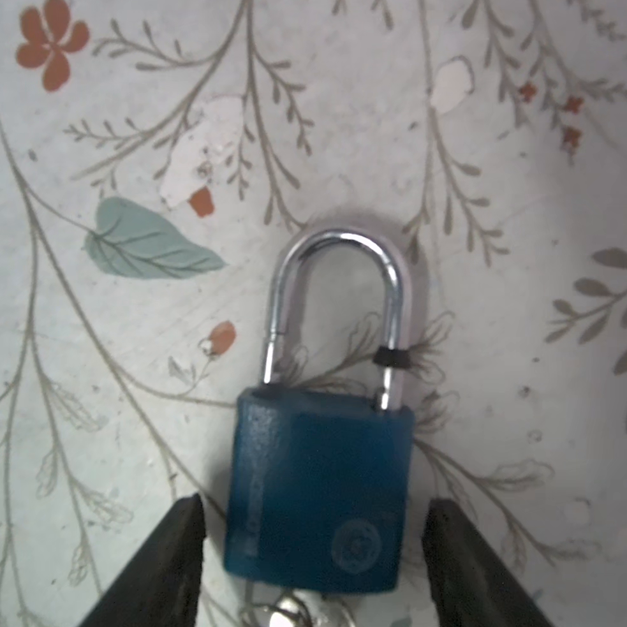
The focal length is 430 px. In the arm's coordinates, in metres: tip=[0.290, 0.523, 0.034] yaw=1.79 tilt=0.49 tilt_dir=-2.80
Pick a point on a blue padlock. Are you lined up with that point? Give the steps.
Blue padlock: at (323, 448)
Where the gripper would land: (312, 523)
Gap right in the image ≈ 0.003 m
Gap up in the image ≈ 0.018 m
Image right, in the arm's axes = (cos(yaw), sin(yaw)) = (cos(1.79), sin(1.79)) = (-0.217, 0.976)
Image up, in the arm's axes = (-sin(yaw), cos(yaw)) = (-0.976, -0.217)
Move = gap right × image right + gap up × image up = 0.003 × (-0.217, 0.976) + 0.018 × (-0.976, -0.217) = (-0.018, -0.001) m
New position = tip + move = (0.290, 0.523) + (-0.018, -0.001) = (0.272, 0.522) m
Distance to move = √((-0.018)² + (-0.001)²) = 0.018 m
Lined up (within 0.02 m)? 0.018 < 0.02, so yes
